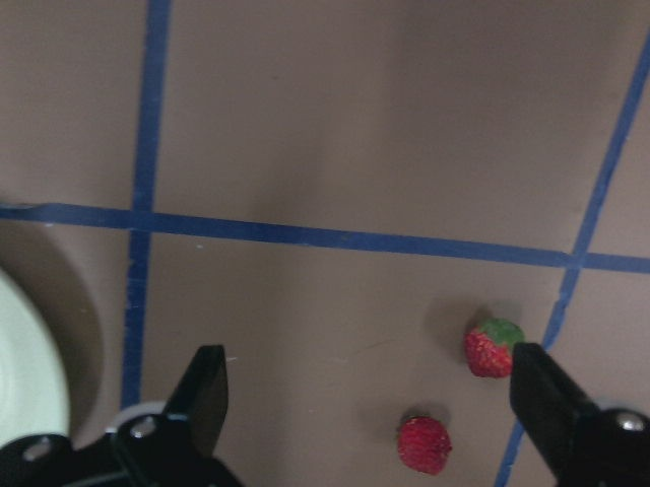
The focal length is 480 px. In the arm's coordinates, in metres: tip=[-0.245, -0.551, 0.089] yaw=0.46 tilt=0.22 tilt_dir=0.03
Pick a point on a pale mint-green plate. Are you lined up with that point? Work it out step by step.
Pale mint-green plate: pixel (35, 401)
Where the gripper would land: (323, 265)
Error right in the image ≈ -0.143 m
Error up in the image ≈ -0.053 m
Image right, in the arm's axes = (cos(yaw), sin(yaw)) = (cos(0.46), sin(0.46)) = (0.896, 0.444)
Image up, in the arm's axes = (-sin(yaw), cos(yaw)) = (-0.444, 0.896)
Move = error right × image right + error up × image up = -0.143 × (0.896, 0.444) + (-0.053) × (-0.444, 0.896) = (-0.105, -0.111) m
New position = tip + move = (-0.245, -0.551) + (-0.105, -0.111) = (-0.350, -0.662) m
Distance to move = √((-0.105)² + (-0.111)²) = 0.153 m
Lined up (within 0.02 m)? 0.153 ≥ 0.02, so no
